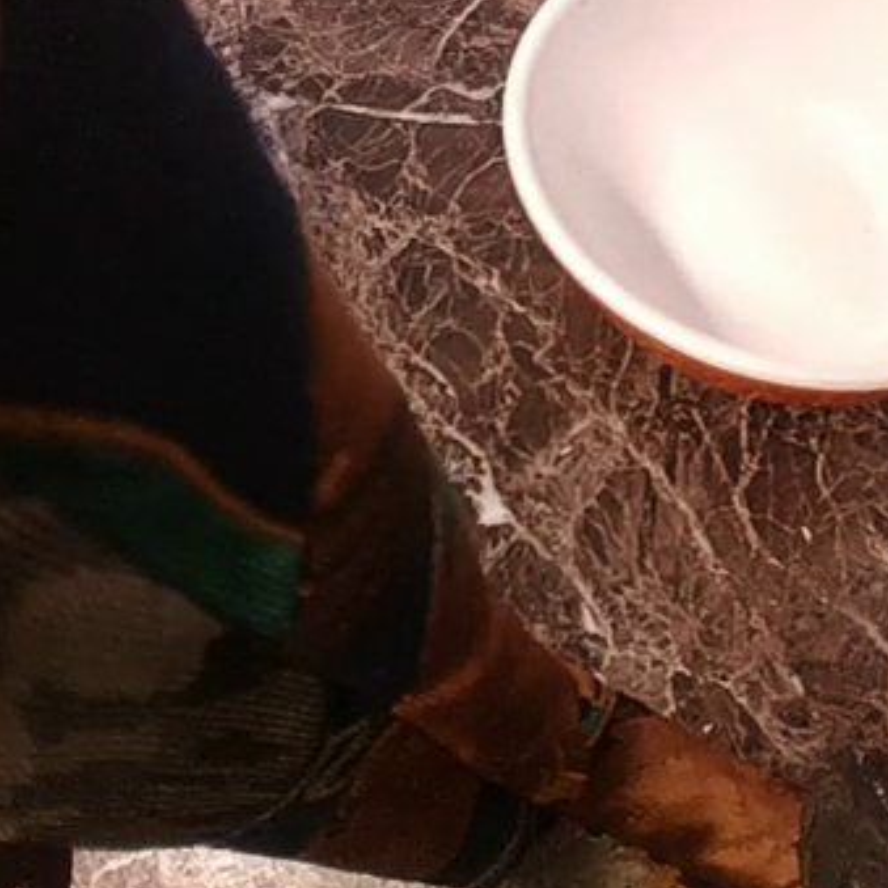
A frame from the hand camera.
the white bowl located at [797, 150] depth (from camera):
19 cm
the white bowl left/right of gripper:
right
wrist frame vert delta from the gripper axis to the white bowl:
5 cm up
